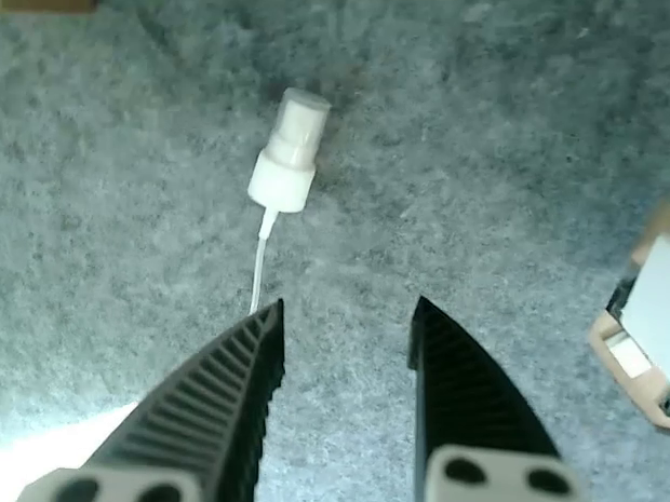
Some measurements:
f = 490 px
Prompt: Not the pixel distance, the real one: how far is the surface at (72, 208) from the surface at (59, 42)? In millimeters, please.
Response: 66 mm.

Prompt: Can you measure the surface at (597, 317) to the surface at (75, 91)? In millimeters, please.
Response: 237 mm.

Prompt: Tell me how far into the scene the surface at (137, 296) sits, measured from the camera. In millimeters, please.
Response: 227 mm.

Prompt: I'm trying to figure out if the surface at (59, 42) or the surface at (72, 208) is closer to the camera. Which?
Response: The surface at (59, 42).

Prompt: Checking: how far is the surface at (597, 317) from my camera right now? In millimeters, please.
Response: 219 mm.

